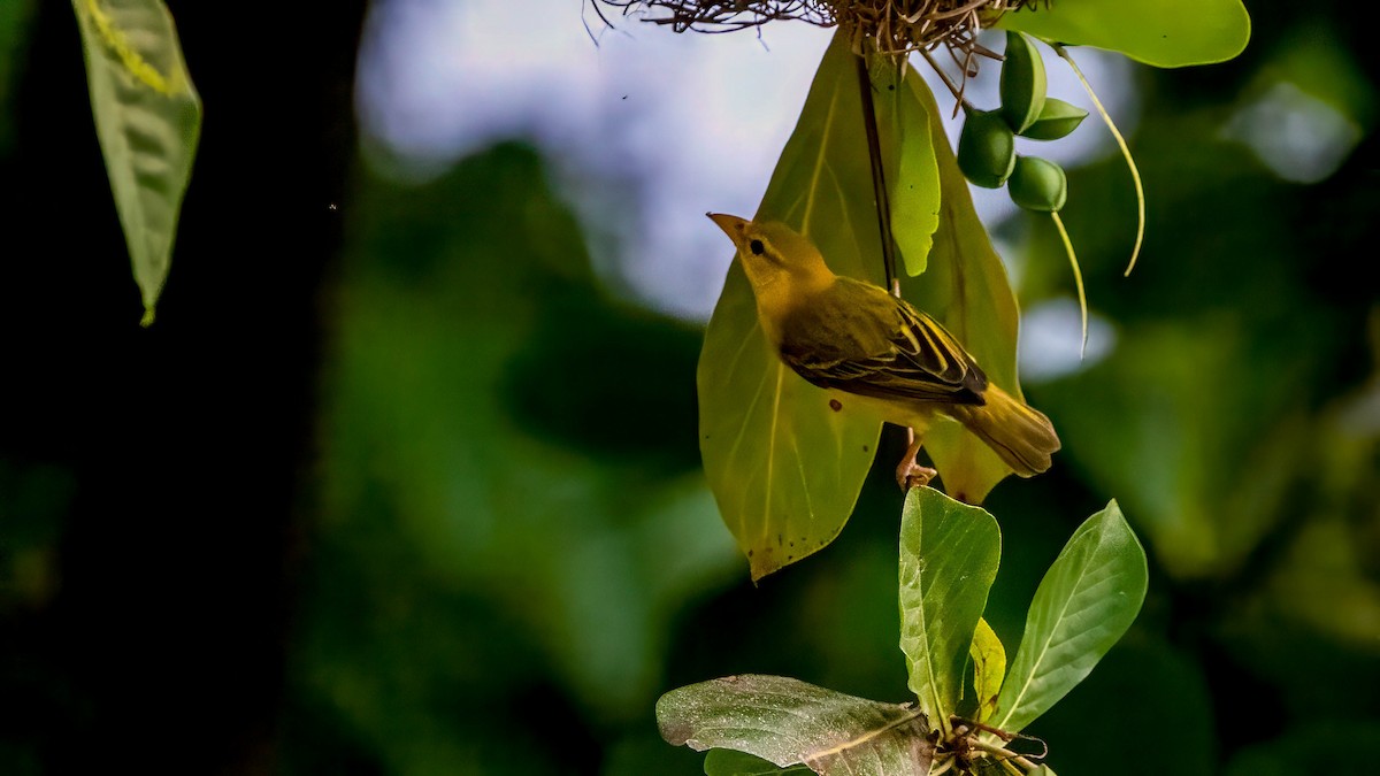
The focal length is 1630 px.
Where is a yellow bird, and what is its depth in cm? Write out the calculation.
Location: (879, 351)
Opposite edges: (711, 215), (1048, 467)
Apparent span = √((1048 - 711)² + (467 - 215)²) = 421 px
True span ≈ 12.9 cm
Depth = focal length × true span / apparent span = 1630 × 12.9 / 421 = 49.9 cm
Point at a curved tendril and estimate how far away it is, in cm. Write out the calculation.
Location: (1125, 153)
Opposite edges: (1056, 43), (1139, 255)
Apparent span = √((1139 - 1056)² + (255 - 43)²) = 228 px
True span ≈ 7.5 cm
Depth = focal length × true span / apparent span = 1630 × 7.5 / 228 = 53.6 cm
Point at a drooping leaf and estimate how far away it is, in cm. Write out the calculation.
Location: (738, 371)
Opposite edges: (754, 578), (846, 40)
Apparent span = √((846 - 754)² + (578 - 40)²) = 546 px
True span ≈ 18.2 cm
Depth = focal length × true span / apparent span = 1630 × 18.2 / 546 = 54.3 cm
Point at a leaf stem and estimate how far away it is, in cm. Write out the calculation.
Location: (876, 176)
Opposite edges: (860, 54), (892, 294)
Apparent span = √((892 - 860)² + (294 - 54)²) = 242 px
True span ≈ 7.9 cm
Depth = focal length × true span / apparent span = 1630 × 7.9 / 242 = 53.2 cm
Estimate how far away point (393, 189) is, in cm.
72.5
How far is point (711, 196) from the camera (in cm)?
69.4
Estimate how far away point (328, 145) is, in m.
0.603
